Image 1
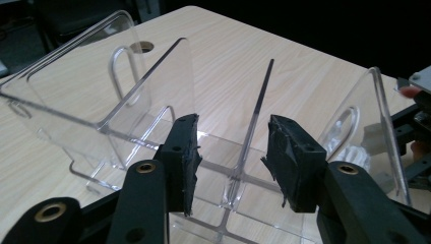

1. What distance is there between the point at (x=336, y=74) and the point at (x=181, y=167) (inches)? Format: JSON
{"value_in": 17.4}
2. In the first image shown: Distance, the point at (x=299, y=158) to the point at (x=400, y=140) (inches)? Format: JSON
{"value_in": 9.1}
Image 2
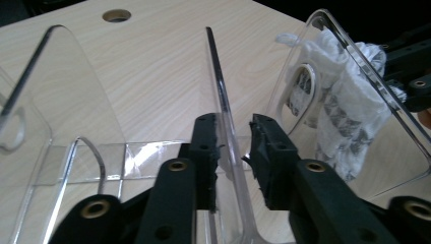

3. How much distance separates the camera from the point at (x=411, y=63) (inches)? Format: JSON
{"value_in": 6.5}
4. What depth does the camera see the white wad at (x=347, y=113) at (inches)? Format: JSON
{"value_in": 5.5}
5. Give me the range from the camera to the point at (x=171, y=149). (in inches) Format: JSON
{"value_in": 9.4}
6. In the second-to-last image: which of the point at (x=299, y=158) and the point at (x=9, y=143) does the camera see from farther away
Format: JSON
{"value": "point at (x=9, y=143)"}
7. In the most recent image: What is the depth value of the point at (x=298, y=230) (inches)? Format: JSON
{"value_in": 2.8}
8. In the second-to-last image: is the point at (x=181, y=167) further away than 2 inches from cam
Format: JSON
{"value": true}
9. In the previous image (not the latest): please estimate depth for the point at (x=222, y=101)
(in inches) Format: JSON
{"value_in": 13.9}
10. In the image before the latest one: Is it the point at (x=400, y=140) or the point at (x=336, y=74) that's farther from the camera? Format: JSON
{"value": "point at (x=336, y=74)"}
